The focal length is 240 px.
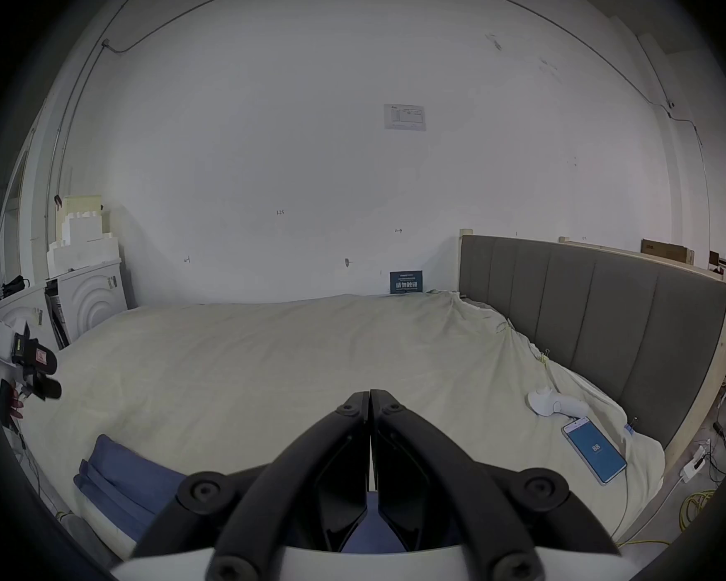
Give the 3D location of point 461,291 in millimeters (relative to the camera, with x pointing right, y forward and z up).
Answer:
(482, 1093, -4)

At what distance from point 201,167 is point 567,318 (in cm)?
173.0

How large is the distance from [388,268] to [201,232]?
1.09 metres

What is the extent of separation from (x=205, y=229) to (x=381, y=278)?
1.04 metres

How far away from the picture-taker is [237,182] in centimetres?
107.6

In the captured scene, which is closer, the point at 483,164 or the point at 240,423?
the point at 240,423

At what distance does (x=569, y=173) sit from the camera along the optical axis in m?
1.09

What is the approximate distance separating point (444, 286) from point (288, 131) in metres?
1.19

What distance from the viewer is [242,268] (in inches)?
46.89

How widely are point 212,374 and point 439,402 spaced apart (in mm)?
554

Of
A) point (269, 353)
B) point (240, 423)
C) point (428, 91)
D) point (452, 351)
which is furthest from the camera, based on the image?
point (428, 91)

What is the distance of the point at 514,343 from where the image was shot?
54.7 centimetres

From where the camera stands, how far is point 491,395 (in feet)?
1.32

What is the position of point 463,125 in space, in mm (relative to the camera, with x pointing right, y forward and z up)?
(554, 1033, 932)

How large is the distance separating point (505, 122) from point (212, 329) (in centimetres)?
187.7

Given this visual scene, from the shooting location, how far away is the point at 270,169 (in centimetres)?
107.1

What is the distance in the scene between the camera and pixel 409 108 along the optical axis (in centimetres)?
100.9

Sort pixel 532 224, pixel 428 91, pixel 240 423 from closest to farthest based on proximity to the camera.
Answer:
pixel 240 423, pixel 428 91, pixel 532 224

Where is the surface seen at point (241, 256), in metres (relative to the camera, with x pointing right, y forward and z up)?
(-0.667, 1.175, 0.184)

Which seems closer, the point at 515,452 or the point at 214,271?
the point at 515,452

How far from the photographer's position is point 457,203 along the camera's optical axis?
3.768ft

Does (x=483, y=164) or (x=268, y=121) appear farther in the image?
(x=483, y=164)

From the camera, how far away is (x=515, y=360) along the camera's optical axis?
0.49 m
